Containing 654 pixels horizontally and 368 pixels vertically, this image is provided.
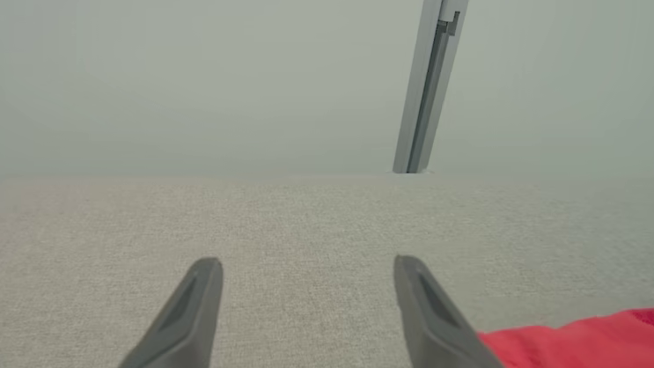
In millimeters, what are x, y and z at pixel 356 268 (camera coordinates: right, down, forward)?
(19, 56, 279)

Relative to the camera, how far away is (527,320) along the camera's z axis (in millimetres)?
245

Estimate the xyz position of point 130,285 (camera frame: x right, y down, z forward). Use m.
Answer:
(-0.118, 0.061, 0.250)

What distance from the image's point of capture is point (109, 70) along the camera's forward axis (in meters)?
0.583

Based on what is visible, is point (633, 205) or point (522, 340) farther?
point (633, 205)

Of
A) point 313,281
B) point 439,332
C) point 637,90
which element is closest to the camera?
point 439,332

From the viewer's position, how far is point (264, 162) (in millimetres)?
692

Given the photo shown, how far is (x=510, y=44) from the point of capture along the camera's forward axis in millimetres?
720

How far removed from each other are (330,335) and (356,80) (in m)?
0.515

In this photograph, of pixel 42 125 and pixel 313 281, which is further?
pixel 42 125

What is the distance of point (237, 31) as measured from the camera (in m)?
0.606

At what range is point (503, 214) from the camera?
0.371 meters

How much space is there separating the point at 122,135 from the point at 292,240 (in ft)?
1.403

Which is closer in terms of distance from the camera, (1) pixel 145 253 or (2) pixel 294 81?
(1) pixel 145 253

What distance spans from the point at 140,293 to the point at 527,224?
299 millimetres

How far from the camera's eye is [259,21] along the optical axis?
60.9 centimetres

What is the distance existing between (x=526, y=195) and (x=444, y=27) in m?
0.375

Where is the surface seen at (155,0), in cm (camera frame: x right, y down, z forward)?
(-21.6, -23.0, 56.4)

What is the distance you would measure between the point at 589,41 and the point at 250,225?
0.693 metres

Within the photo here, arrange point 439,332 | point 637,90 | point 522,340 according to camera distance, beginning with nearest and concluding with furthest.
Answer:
point 439,332 → point 522,340 → point 637,90

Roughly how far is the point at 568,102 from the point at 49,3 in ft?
2.627

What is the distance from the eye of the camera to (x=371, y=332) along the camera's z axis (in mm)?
227

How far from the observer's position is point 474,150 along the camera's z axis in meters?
0.791
